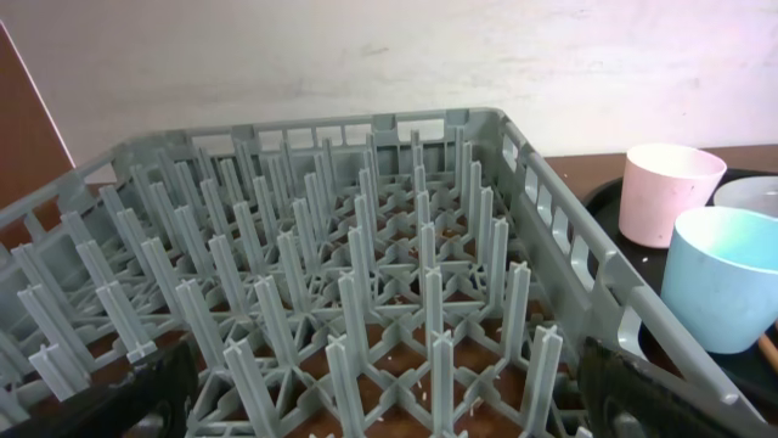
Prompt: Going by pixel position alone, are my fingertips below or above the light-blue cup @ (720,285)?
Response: Below

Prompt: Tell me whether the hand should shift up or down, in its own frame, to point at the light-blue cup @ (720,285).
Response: Down

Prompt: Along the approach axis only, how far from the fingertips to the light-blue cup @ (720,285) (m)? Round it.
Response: 0.13 m

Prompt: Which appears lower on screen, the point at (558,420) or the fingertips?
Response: The point at (558,420)

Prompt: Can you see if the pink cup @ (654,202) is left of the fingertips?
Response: No

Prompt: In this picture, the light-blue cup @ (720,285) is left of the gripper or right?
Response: Right

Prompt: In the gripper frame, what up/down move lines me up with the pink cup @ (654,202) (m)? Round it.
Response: 0.07 m down

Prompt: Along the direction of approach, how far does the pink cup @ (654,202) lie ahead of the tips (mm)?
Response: 258 mm

